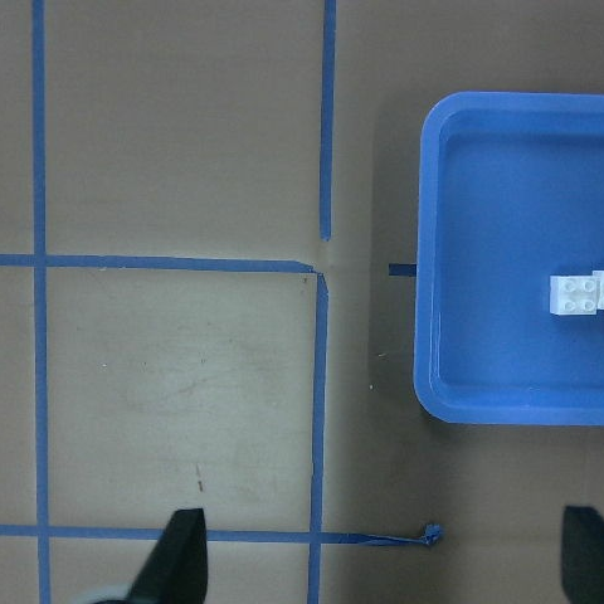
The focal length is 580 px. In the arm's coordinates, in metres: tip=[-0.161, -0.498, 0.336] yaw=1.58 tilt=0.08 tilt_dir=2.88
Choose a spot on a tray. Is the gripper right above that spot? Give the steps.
Tray: at (541, 185)
Spot straight below the gripper: (351, 354)
Offset right in the image ≈ 0.162 m
Offset up in the image ≈ 0.143 m
Image right, in the arm's axes = (cos(yaw), sin(yaw)) = (cos(1.58), sin(1.58)) = (-0.009, 1.000)
Image up, in the arm's axes = (-sin(yaw), cos(yaw)) = (-1.000, -0.009)
Move = offset right * image right + offset up * image up = 0.162 * (-0.009, 1.000) + 0.143 * (-1.000, -0.009) = (-0.144, 0.161) m
New position = tip + move = (-0.161, -0.498) + (-0.144, 0.161) = (-0.305, -0.337) m
Distance to move = sqrt((-0.144)^2 + 0.161^2) = 0.216 m
Lined up (within 0.02 m)? 0.216 >= 0.02, so no
